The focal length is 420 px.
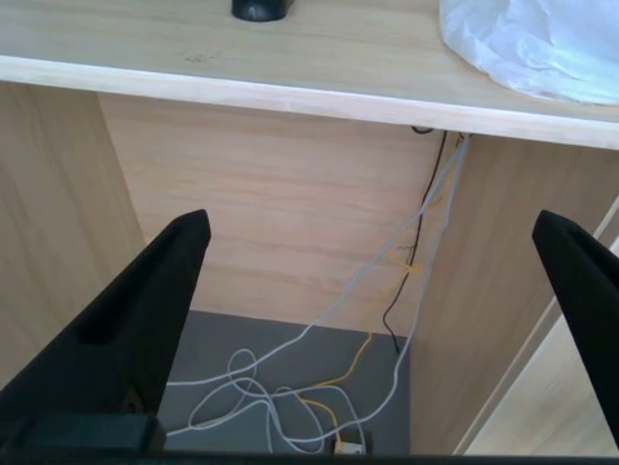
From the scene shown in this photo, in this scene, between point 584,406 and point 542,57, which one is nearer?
point 542,57

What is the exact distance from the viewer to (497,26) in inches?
11.11

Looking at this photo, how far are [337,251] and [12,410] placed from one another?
0.970m

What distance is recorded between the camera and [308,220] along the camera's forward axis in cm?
98.1

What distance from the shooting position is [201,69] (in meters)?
0.284

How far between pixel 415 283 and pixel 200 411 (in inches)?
25.05

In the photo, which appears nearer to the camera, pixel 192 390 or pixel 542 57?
pixel 542 57

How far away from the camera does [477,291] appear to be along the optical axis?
2.044ft

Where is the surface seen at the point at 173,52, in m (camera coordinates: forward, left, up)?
(0.307, 0.095, 0.127)

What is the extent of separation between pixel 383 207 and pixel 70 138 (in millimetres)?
621

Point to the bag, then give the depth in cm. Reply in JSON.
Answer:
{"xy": [602, 53], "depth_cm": 24.3}

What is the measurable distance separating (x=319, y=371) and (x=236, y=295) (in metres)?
0.314

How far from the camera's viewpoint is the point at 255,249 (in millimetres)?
1080

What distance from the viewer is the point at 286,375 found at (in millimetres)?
1143

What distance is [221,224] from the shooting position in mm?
1042

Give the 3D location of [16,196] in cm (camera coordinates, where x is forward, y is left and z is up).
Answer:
(72.0, 47.1, 5.7)

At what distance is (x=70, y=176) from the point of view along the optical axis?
831 mm

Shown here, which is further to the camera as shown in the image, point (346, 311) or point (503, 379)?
point (346, 311)
